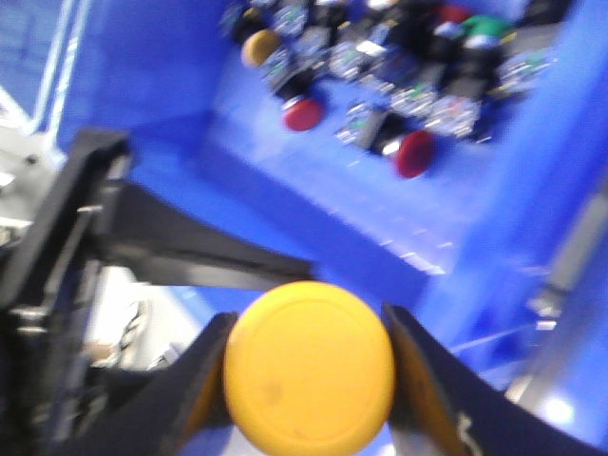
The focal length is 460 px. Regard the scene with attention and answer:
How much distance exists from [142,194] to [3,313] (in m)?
0.05

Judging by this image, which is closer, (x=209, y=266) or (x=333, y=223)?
(x=209, y=266)

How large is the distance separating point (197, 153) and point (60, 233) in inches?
16.73

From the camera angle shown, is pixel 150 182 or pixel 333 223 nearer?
pixel 333 223

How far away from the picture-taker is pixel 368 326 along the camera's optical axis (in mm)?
105

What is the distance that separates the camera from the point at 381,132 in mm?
356

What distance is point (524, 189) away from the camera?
0.551 ft

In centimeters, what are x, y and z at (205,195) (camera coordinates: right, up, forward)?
(-10.9, 2.4, 49.6)

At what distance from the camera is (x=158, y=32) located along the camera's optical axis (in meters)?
0.48

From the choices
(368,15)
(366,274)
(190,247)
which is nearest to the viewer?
(190,247)

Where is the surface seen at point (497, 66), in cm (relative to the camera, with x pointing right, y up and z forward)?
(11.9, 9.6, 29.5)

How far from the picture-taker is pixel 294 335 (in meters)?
0.10

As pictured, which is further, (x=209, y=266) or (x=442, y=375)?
(x=209, y=266)

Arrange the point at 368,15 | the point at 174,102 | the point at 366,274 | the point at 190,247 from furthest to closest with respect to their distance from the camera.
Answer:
the point at 174,102, the point at 366,274, the point at 368,15, the point at 190,247

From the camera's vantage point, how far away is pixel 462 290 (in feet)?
0.57

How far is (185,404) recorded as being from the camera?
76 mm

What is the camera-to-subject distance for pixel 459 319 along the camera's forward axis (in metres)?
0.17

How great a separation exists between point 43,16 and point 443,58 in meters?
0.74

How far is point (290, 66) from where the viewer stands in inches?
16.76

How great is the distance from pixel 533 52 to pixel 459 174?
91mm

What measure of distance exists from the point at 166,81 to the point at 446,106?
0.32m

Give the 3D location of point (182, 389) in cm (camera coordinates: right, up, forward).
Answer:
(-2.1, -2.9, 8.0)

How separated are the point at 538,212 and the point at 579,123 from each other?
3.5cm
